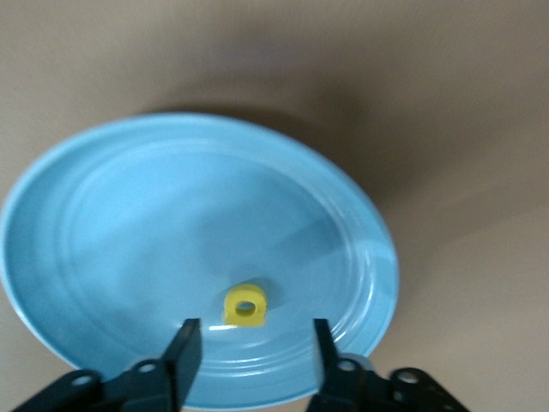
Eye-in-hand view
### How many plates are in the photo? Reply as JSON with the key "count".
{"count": 1}

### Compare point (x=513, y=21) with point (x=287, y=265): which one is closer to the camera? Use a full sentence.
Between point (x=513, y=21) and point (x=287, y=265), the one that comes first in depth is point (x=513, y=21).

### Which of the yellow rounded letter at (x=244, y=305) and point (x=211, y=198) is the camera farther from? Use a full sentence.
Comparing how far the yellow rounded letter at (x=244, y=305) and point (x=211, y=198) are from the camera, the farther is the yellow rounded letter at (x=244, y=305).

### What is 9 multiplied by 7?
63

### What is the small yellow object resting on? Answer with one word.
Plate

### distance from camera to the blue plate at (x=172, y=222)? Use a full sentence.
In this image, the depth of the blue plate at (x=172, y=222) is roughly 168 millimeters.

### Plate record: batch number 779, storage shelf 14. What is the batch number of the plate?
779

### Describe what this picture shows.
A small yellow piece with a hole in it sits on a round blue plate on a beige surface, with two black gripper fingers reaching in from the bottom edge.

